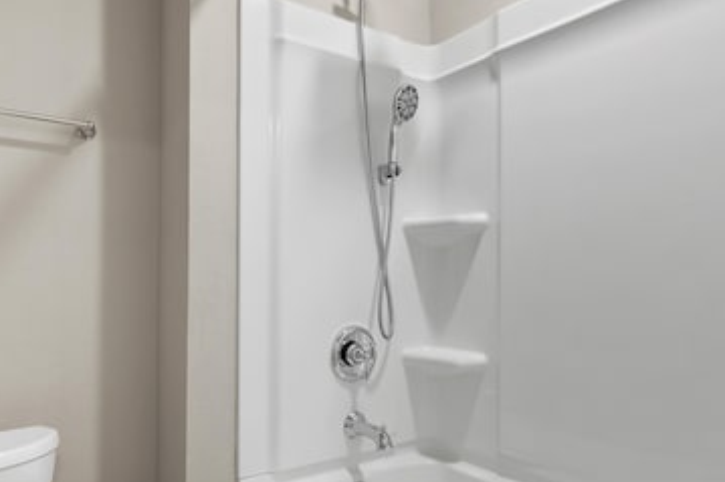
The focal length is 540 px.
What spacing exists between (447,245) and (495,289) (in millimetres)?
266

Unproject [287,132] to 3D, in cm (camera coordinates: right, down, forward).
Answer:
(-22, -32, 168)

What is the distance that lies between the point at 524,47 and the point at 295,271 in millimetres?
960

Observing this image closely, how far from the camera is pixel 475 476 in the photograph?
1.61m

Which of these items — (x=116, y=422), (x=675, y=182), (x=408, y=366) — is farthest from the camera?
(x=408, y=366)

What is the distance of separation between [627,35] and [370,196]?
85cm

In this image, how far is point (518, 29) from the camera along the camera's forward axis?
1695mm

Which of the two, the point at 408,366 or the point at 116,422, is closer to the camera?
the point at 116,422

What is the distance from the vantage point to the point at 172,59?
165 cm

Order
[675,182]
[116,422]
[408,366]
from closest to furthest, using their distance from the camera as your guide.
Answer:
[675,182] < [116,422] < [408,366]

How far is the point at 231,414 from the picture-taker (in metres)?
1.50

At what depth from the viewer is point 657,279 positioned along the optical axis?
50.9 inches

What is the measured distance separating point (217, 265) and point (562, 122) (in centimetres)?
105

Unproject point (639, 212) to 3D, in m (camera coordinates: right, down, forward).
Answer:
(0.69, -0.06, 1.35)

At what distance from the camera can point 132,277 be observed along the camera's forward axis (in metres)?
1.63

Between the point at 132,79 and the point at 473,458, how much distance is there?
1.60 metres

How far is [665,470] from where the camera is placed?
48.2 inches

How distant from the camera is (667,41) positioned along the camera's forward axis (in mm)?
1341

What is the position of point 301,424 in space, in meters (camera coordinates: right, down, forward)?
(-0.18, 0.57, 1.60)

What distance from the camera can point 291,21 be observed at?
5.66ft

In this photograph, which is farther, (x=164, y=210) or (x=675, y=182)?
(x=164, y=210)

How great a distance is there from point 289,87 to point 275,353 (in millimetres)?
806

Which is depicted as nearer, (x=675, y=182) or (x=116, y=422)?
(x=675, y=182)
